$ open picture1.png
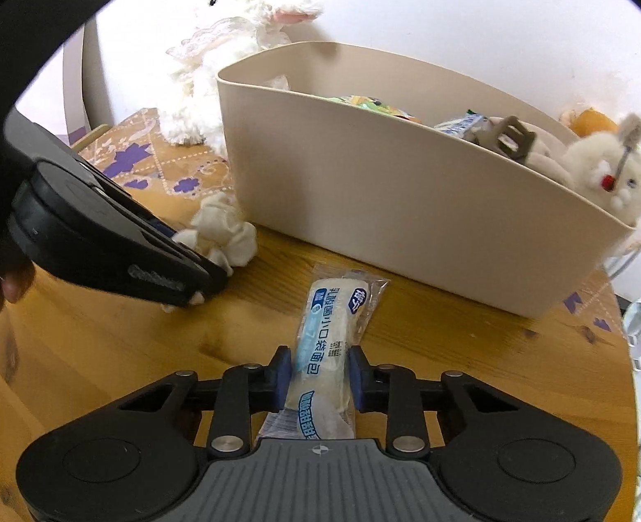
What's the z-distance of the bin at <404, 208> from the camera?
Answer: The distance from the camera to the bin at <404, 208> is 0.171 m.
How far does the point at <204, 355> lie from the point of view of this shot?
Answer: The camera depth at the point at <204, 355> is 0.160 m.
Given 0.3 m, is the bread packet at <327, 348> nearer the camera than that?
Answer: Yes
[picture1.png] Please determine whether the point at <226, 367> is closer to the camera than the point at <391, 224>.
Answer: Yes
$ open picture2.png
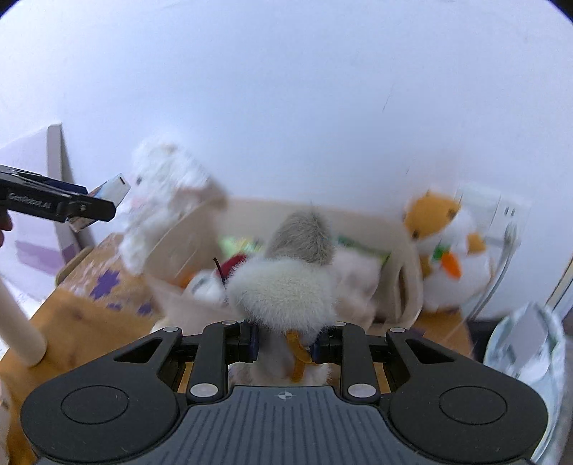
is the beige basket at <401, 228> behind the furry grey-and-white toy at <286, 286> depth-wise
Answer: Yes
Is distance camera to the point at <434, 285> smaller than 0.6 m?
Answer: Yes
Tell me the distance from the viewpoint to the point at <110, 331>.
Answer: The estimated depth of the point at <110, 331> from the camera is 0.326 m.
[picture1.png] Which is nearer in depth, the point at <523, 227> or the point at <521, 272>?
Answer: Between the point at <521, 272> and the point at <523, 227>, the nearer to the camera turns out to be the point at <523, 227>.
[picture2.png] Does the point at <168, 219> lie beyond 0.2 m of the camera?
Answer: Yes
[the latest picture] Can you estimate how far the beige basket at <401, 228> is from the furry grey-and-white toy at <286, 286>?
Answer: Taking depth into account, the furry grey-and-white toy at <286, 286> and the beige basket at <401, 228> are 0.278 m apart.
